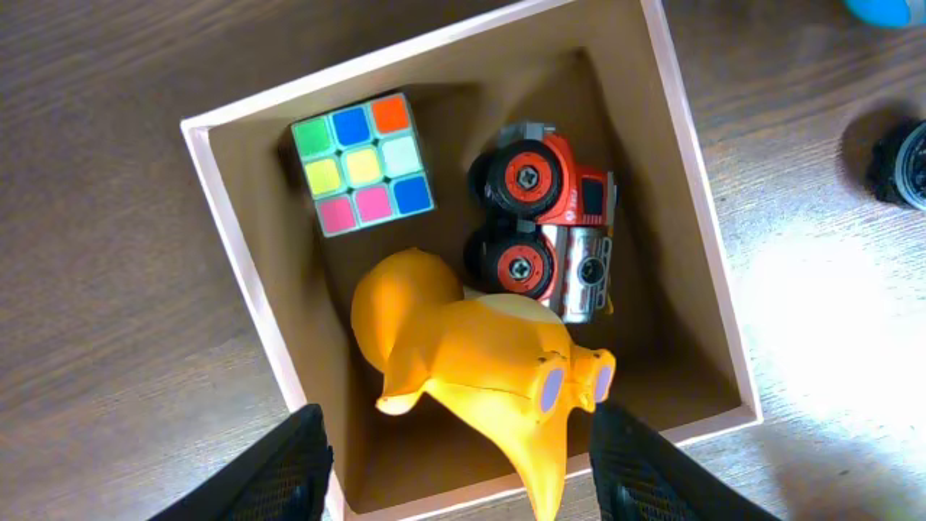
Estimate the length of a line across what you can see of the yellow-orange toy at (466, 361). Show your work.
Physical size ~ 13.1 cm
Edges: (357, 286), (566, 430)
Apparent size = sqrt((566 - 357)**2 + (430 - 286)**2) = 254 px
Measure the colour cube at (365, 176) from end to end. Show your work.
Physical size ~ 5.7 cm
Edges: (347, 108), (378, 223)
Apparent size = sqrt((378 - 347)**2 + (223 - 108)**2) = 119 px
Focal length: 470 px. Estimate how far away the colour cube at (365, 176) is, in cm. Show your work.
Depth = focal length * physical size / apparent size = 470 * 5.7 / 119 = 22.5 cm
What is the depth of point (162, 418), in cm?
30.8
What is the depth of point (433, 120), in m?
0.279
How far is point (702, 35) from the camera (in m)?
0.269
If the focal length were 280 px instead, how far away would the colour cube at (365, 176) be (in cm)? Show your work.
Depth = focal length * physical size / apparent size = 280 * 5.7 / 119 = 13.4 cm
